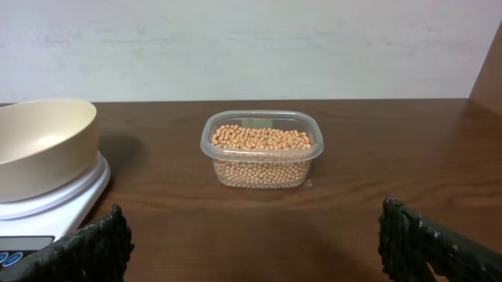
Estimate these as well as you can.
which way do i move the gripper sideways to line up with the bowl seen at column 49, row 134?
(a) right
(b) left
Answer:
(b)
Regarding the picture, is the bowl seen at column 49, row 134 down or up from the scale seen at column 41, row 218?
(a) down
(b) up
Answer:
(b)
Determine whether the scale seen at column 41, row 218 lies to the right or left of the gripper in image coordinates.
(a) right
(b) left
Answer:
(b)
